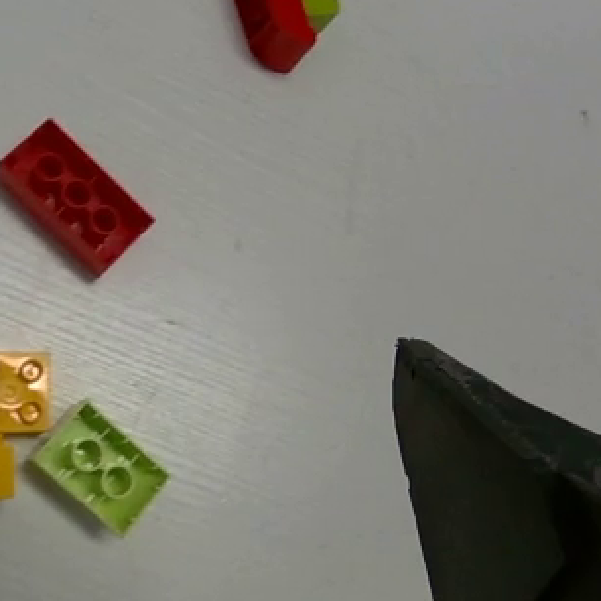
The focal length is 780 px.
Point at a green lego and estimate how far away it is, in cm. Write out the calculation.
Position in the image: (89, 458)
Endpoints: (57, 429), (147, 506)
Size in pixels = √((147 − 57)² + (506 − 429)²) = 118 px
Actual size ≈ 4.8 cm
Depth = focal length × actual size ÷ size in pixels = 780 × 4.8 ÷ 118 = 31.7 cm
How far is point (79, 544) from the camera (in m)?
0.32
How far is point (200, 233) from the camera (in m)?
0.37
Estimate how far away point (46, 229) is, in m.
0.34
